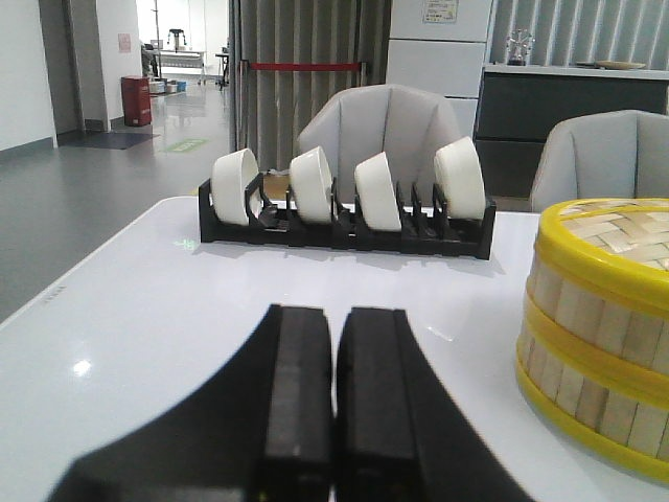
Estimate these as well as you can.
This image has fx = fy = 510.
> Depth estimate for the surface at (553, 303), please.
~15.2 in
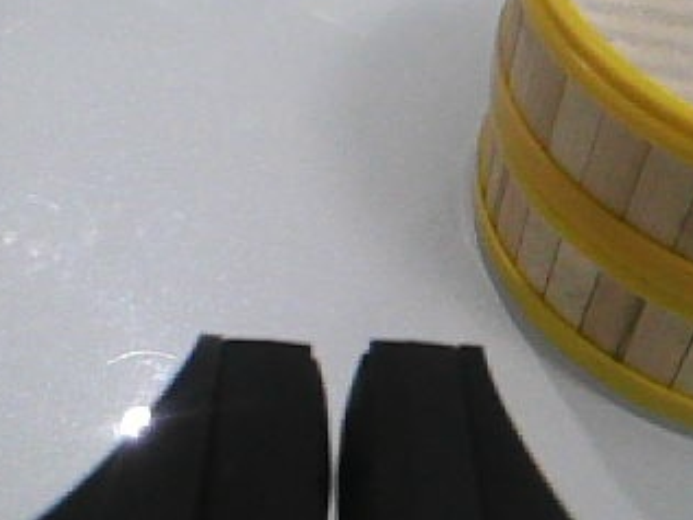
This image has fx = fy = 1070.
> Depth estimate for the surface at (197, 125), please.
~18.4 in
